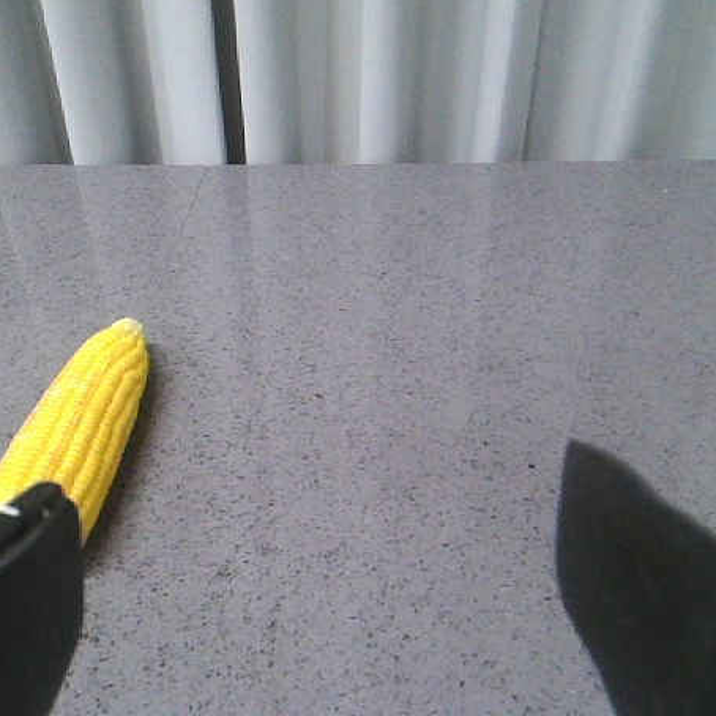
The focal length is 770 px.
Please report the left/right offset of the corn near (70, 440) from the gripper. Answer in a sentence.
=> The lateral move that lines the hand up with the corn near (70, 440) is 11.7 cm to the left.
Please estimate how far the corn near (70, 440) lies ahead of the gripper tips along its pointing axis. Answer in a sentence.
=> The remaining forward travel before the fingers are even with the corn near (70, 440) is 22.3 cm.
